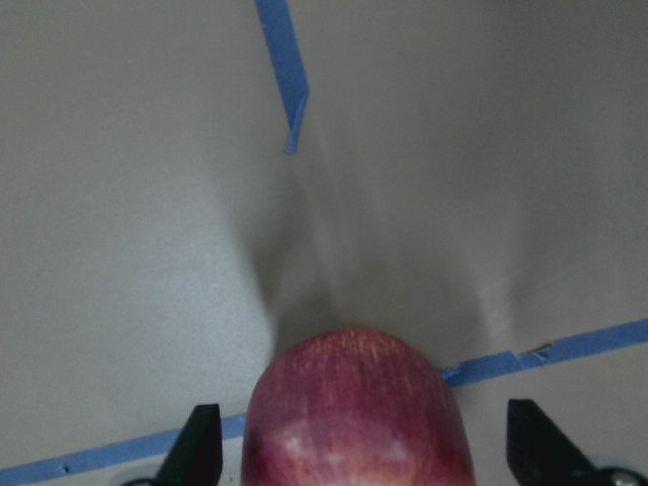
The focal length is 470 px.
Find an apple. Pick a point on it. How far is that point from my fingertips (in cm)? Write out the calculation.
Where the fingertips would meet: at (360, 413), depth ~ 16.0 cm
Apple: at (356, 415), depth ~ 12.7 cm
Ahead = object depth - fingertip depth = 12.7 - 16.0 = -3.3 cm
Right of the fingertips ~ -0.4 cm
Down from the fingertips ~ -1.2 cm
Straight-line distance = sqrt(ahead**2 + right**2 + down**2) = sqrt((-3.3)**2 + (-0.4)**2 + (-1.2)**2) = 3.5 cm
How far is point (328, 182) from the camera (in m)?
0.164
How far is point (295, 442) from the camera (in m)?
0.126
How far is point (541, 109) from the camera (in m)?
0.157
